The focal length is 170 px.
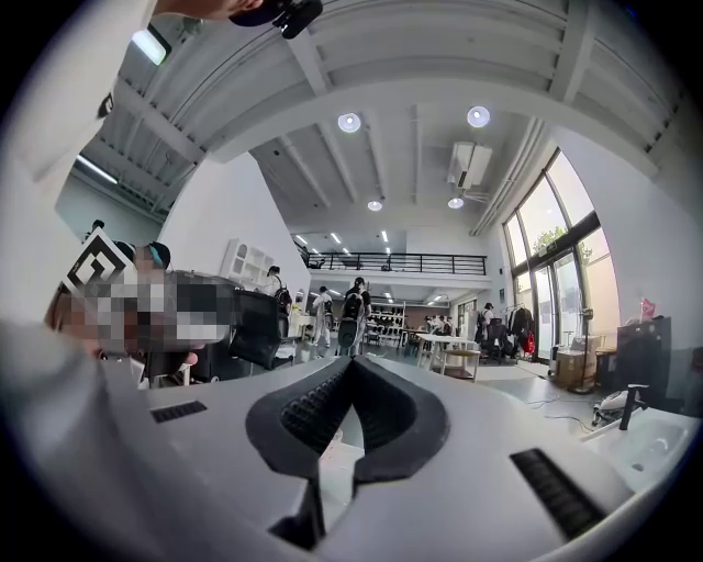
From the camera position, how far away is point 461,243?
5.405 m

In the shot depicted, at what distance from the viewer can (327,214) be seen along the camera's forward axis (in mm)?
6401

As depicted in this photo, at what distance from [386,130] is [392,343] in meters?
6.099

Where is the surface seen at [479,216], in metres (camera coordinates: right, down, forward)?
(4.586, -2.147, 5.045)

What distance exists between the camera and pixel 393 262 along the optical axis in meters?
6.042

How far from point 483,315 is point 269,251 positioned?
5.593 meters

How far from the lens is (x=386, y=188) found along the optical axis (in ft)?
17.603

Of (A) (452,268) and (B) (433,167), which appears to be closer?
(B) (433,167)

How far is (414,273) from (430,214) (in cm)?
226.8

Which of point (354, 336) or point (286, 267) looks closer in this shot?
point (354, 336)

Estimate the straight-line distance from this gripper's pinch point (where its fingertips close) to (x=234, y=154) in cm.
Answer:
231.5

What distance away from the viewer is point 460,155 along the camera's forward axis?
10.503ft

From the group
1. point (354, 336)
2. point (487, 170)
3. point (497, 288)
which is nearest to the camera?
point (354, 336)

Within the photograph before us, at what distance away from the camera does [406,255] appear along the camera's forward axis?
590.3 centimetres

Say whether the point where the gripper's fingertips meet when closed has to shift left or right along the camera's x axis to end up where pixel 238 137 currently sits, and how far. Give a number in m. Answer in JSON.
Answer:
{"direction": "left", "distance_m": 1.144}

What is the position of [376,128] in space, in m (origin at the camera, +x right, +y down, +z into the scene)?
(0.567, -3.735, 3.401)

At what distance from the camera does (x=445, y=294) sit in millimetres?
5575

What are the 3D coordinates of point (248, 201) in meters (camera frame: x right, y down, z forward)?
(-2.076, -1.465, 2.806)

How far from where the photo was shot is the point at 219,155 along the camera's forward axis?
4.435 ft

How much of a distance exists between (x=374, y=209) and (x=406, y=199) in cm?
133.4

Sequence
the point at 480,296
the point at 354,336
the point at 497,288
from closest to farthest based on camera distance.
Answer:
the point at 354,336, the point at 497,288, the point at 480,296

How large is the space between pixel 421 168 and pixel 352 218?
9.888 ft

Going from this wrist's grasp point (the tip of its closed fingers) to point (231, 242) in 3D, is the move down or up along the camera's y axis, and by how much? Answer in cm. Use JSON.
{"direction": "up", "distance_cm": 65.4}

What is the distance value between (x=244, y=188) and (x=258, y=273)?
171.1 centimetres

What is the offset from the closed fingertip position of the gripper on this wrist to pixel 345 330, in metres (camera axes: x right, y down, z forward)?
(-0.123, 0.804, 2.377)

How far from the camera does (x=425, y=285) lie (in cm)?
542.9
